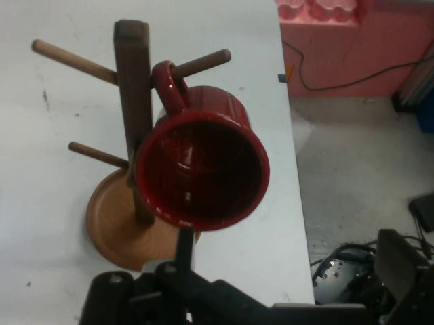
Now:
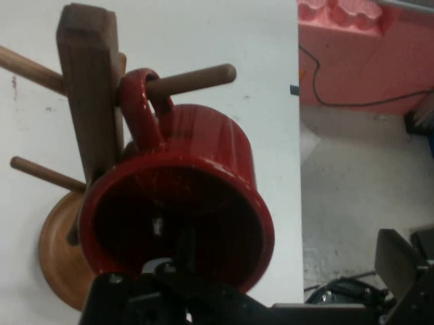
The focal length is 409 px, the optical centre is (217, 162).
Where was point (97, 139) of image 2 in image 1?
[138, 115]
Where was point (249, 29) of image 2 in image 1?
[237, 31]
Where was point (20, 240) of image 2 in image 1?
[70, 221]
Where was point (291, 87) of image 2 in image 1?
[279, 76]
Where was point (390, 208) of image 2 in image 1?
[386, 182]
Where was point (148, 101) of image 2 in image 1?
[173, 82]
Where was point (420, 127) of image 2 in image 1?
[406, 105]
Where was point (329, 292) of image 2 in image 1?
[336, 259]
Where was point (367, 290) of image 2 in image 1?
[371, 253]
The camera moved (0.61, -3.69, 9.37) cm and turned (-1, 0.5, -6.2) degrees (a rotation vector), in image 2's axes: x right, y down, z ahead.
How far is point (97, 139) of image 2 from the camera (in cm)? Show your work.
Same point in image 1: (138, 115)
Lens distortion: small
Without the rotation = (138, 115) rotated by (1, -0.5, 6.2) degrees = (140, 99)
Disparity in x = 140 - 97 = 43 px
Pixels from centre = 140 - 217 = -77 px
Depth = (focal length * move right - pixels from centre * move ahead) / disparity = (409 * 0.61 - (-77) * 9.37) / 43 = (249.49 - (-721.49)) / 43 = 970.98 / 43 = 22.6 cm
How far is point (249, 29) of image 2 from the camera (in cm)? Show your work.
Same point in image 1: (237, 31)
Lens distortion: small
Without the rotation = (237, 31) rotated by (1, -0.5, 6.2) degrees = (248, 26)
Disparity in y = 26 - 29 = -3 px, too small to triangulate
Depth ~ 63.1 cm
